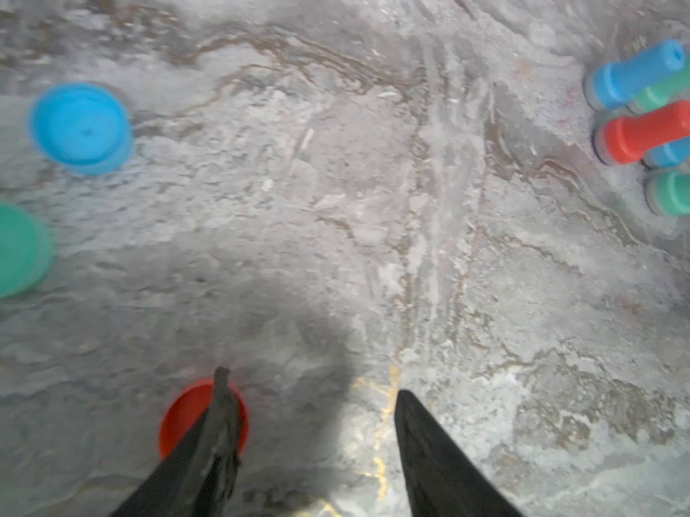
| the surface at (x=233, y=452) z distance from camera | 3.4 inches |
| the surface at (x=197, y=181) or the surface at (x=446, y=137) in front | The surface at (x=197, y=181) |
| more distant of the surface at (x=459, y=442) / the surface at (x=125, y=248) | The surface at (x=459, y=442) |
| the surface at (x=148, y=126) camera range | 3.6 inches |
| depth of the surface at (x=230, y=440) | 3.3 inches |
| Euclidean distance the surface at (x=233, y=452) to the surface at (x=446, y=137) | 5.7 inches |
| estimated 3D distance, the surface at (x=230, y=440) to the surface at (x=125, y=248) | 2.5 inches |
